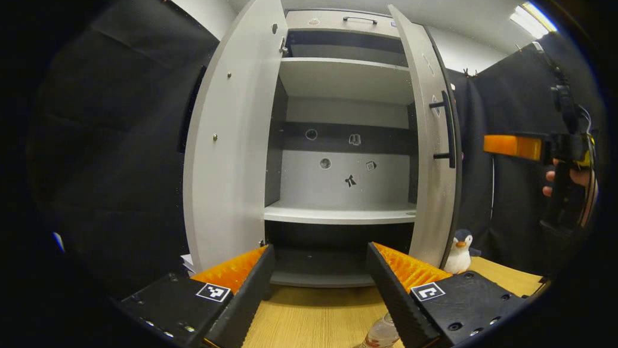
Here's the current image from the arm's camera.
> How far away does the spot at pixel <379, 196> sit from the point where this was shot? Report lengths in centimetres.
65.8 cm
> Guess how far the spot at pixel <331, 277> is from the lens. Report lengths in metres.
0.433 m
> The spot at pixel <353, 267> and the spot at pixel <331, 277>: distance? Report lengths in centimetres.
8.9 cm
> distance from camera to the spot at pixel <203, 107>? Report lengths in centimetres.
16.2 cm
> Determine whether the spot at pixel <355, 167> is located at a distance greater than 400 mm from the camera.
yes
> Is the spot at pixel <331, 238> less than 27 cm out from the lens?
no
